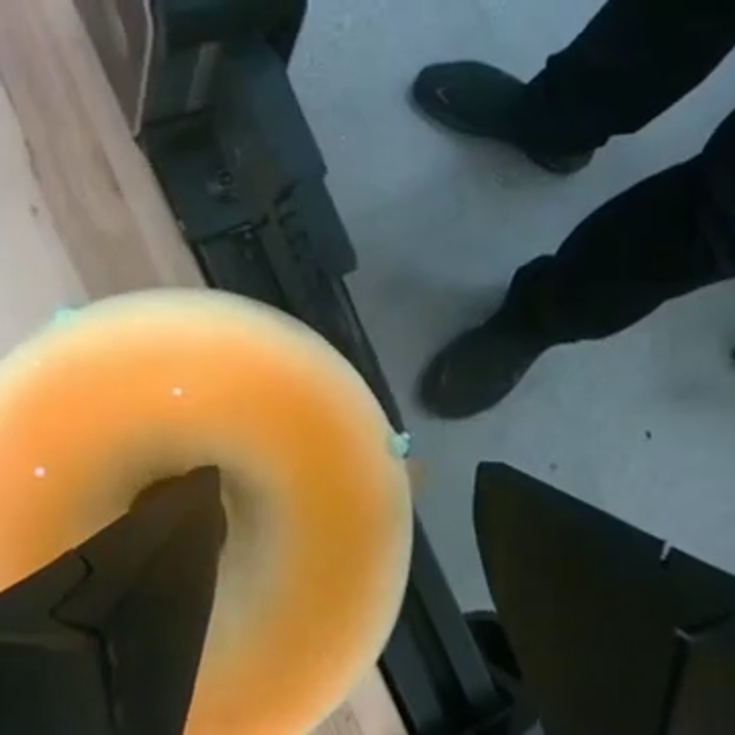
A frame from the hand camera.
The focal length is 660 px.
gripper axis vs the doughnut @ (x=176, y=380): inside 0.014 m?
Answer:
Nope
